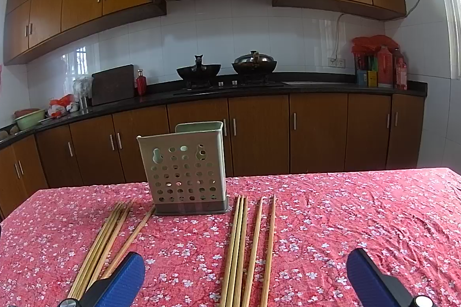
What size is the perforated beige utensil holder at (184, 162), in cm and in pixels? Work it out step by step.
True size ≈ 15.4 cm
Opposite edges: (179, 124), (185, 214)
Size in the image = √((185 − 179)² + (214 − 124)²) = 90 px
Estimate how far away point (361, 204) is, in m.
0.405
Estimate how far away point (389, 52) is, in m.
1.472
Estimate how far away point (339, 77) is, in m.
1.900
